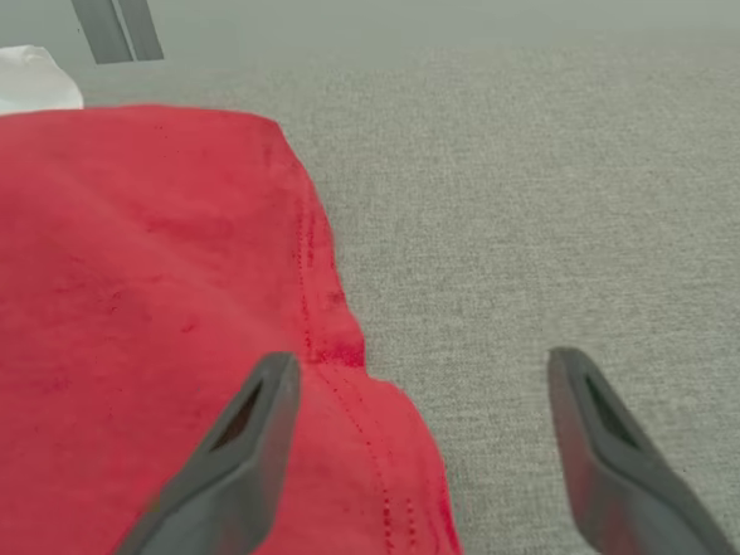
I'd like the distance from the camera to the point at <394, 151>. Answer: 275 millimeters.
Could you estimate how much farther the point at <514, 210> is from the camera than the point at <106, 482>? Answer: 94 millimeters.
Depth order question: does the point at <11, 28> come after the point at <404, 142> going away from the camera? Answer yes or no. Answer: Yes.
